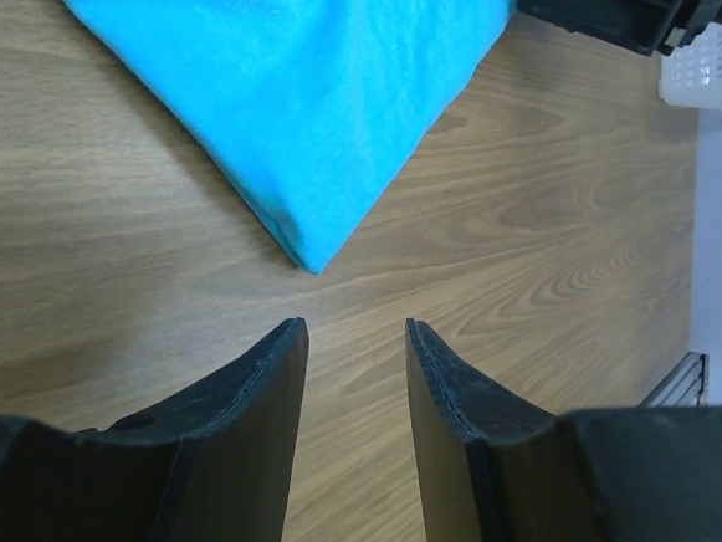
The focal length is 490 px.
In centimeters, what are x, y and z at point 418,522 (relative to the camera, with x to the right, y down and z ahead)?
(3.5, 15.2, 29.0)

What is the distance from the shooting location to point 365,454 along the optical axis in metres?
0.255

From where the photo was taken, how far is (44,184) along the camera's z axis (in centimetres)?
15.1

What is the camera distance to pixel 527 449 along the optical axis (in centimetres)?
4.2

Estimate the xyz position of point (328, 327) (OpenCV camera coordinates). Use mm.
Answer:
(-15, 27, 232)

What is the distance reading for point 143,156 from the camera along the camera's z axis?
170mm

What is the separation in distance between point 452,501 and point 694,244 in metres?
0.826

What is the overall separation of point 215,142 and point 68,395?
98mm

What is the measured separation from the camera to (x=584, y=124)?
0.409 m

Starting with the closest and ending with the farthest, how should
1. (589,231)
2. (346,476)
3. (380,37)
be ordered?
(380,37), (346,476), (589,231)

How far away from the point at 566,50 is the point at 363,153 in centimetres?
25.8

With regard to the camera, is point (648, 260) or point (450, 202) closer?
point (450, 202)

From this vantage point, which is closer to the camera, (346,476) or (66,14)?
(66,14)

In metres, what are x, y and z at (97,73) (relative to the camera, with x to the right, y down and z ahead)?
(-0.085, -0.064, 0.159)

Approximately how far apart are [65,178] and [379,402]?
0.178 metres

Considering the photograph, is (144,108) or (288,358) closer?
(288,358)

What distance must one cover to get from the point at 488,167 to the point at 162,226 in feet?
0.702

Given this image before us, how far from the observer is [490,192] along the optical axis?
1.042 feet

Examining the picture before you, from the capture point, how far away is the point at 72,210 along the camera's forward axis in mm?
157

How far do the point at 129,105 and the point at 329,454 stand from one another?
6.88 inches

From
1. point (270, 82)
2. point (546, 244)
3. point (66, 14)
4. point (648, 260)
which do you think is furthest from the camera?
point (648, 260)

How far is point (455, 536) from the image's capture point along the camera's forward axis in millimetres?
70

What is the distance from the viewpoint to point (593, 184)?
0.430 meters
